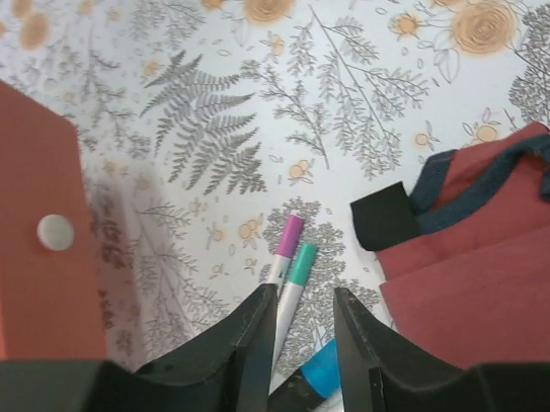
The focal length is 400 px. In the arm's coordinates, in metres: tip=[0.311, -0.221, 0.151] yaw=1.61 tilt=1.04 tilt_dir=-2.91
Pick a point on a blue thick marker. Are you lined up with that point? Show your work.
Blue thick marker: pixel (323, 369)
Going straight down, the gripper lands at: (365, 297)
Error right in the image ≈ -0.026 m
Error up in the image ≈ -0.048 m
Image right, in the arm's axes = (cos(yaw), sin(yaw)) = (cos(1.61), sin(1.61)) = (-0.039, 0.999)
Image up, in the arm's axes = (-sin(yaw), cos(yaw)) = (-0.999, -0.039)
Move = error right × image right + error up × image up = -0.026 × (-0.039, 0.999) + (-0.048) × (-0.999, -0.039) = (0.049, -0.024) m
Goal = tip + move = (0.311, -0.221) + (0.049, -0.024) = (0.360, -0.245) m
Length of the move = √(0.049² + (-0.024)²) = 0.055 m
Lined up (within 0.02 m)? 0.055 ≥ 0.02, so no
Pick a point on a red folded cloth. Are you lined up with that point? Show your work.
Red folded cloth: pixel (519, 274)
Going straight down, the gripper lands at: (365, 297)
Error right in the image ≈ 0.093 m
Error up in the image ≈ 0.012 m
Image right, in the arm's axes = (cos(yaw), sin(yaw)) = (cos(1.61), sin(1.61)) = (-0.039, 0.999)
Image up, in the arm's axes = (-sin(yaw), cos(yaw)) = (-0.999, -0.039)
Move = error right × image right + error up × image up = 0.093 × (-0.039, 0.999) + 0.012 × (-0.999, -0.039) = (-0.016, 0.092) m
Goal = tip + move = (0.311, -0.221) + (-0.016, 0.092) = (0.295, -0.129) m
Length of the move = √((-0.016)² + 0.092²) = 0.093 m
Lined up (within 0.02 m)? 0.093 ≥ 0.02, so no
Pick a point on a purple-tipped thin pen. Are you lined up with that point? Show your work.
Purple-tipped thin pen: pixel (291, 233)
Going straight down, the gripper lands at: (365, 297)
Error right in the image ≈ -0.051 m
Error up in the image ≈ 0.045 m
Image right, in the arm's axes = (cos(yaw), sin(yaw)) = (cos(1.61), sin(1.61)) = (-0.039, 0.999)
Image up, in the arm's axes = (-sin(yaw), cos(yaw)) = (-0.999, -0.039)
Move = error right × image right + error up × image up = -0.051 × (-0.039, 0.999) + 0.045 × (-0.999, -0.039) = (-0.043, -0.053) m
Goal = tip + move = (0.311, -0.221) + (-0.043, -0.053) = (0.268, -0.274) m
Length of the move = √((-0.043)² + (-0.053)²) = 0.068 m
Lined up (within 0.02 m)? 0.068 ≥ 0.02, so no
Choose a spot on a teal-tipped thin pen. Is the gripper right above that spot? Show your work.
Teal-tipped thin pen: pixel (301, 261)
Going straight down, the gripper lands at: (365, 297)
Error right in the image ≈ -0.043 m
Error up in the image ≈ 0.025 m
Image right, in the arm's axes = (cos(yaw), sin(yaw)) = (cos(1.61), sin(1.61)) = (-0.039, 0.999)
Image up, in the arm's axes = (-sin(yaw), cos(yaw)) = (-0.999, -0.039)
Move = error right × image right + error up × image up = -0.043 × (-0.039, 0.999) + 0.025 × (-0.999, -0.039) = (-0.023, -0.044) m
Goal = tip + move = (0.311, -0.221) + (-0.023, -0.044) = (0.288, -0.265) m
Length of the move = √((-0.023)² + (-0.044)²) = 0.050 m
Lined up (within 0.02 m)? 0.050 ≥ 0.02, so no
